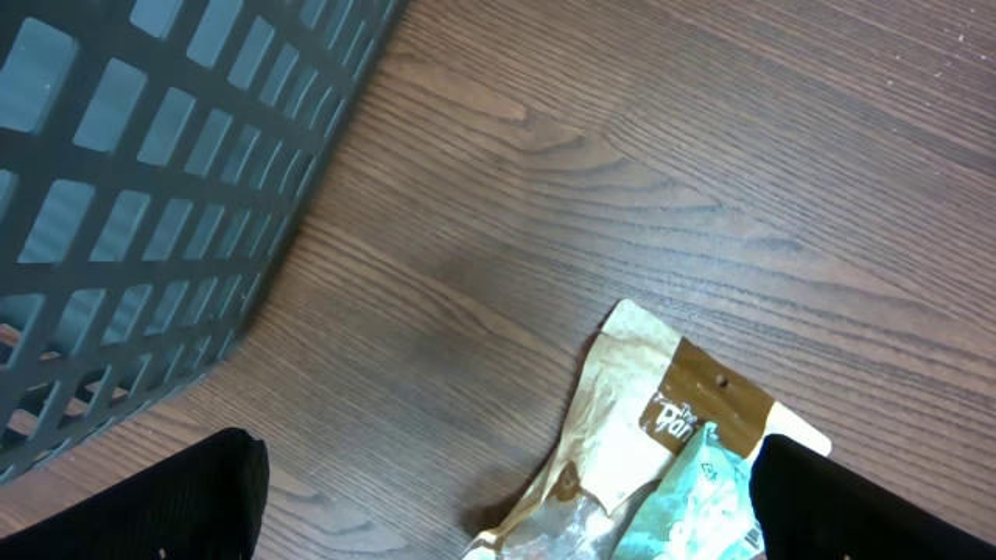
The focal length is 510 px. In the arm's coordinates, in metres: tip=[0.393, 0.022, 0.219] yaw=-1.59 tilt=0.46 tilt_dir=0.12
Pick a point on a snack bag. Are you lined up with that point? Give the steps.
Snack bag: at (655, 389)
Spot straight below the gripper: (522, 335)
Gap right in the image ≈ 0.083 m
Gap up in the image ≈ -0.030 m
Image right, in the arm's axes = (cos(yaw), sin(yaw)) = (cos(-1.59), sin(-1.59)) = (-0.019, -1.000)
Image up, in the arm's axes = (-sin(yaw), cos(yaw)) = (1.000, -0.019)
Move = gap right * image right + gap up * image up = 0.083 * (-0.019, -1.000) + (-0.030) * (1.000, -0.019) = (-0.032, -0.082) m
Target = tip + move = (0.393, 0.022) + (-0.032, -0.082) = (0.361, -0.060) m
Length of the move = sqrt((-0.032)^2 + (-0.082)^2) = 0.088 m
Lined up (within 0.02 m)? 0.088 >= 0.02, so no
